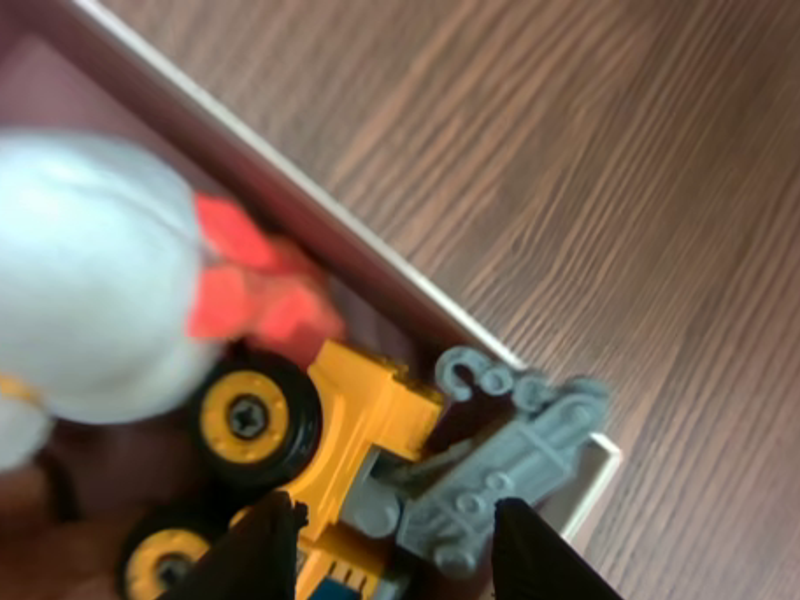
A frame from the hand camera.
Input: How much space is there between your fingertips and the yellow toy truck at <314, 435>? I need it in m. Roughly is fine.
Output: 0.05 m
